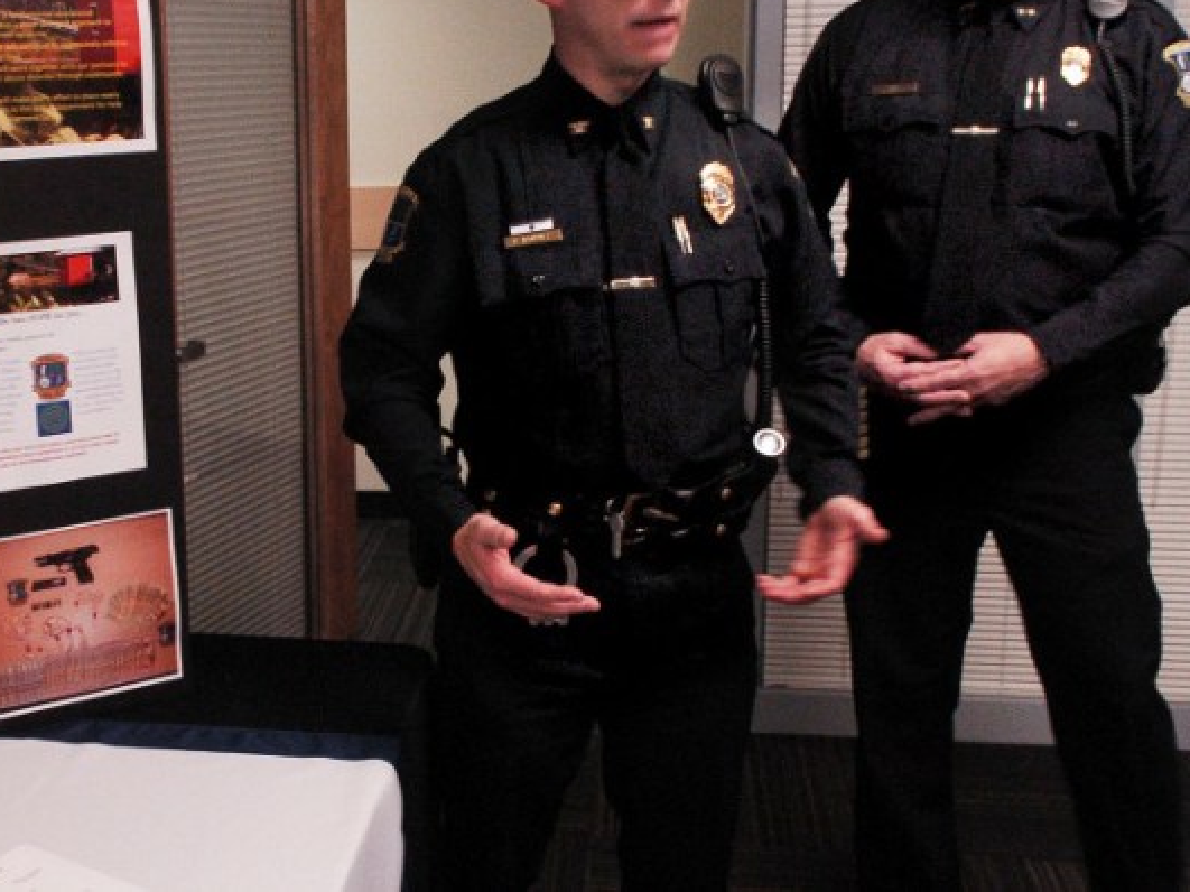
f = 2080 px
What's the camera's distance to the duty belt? 1.79 m
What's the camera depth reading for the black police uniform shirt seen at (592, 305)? 1.81 m
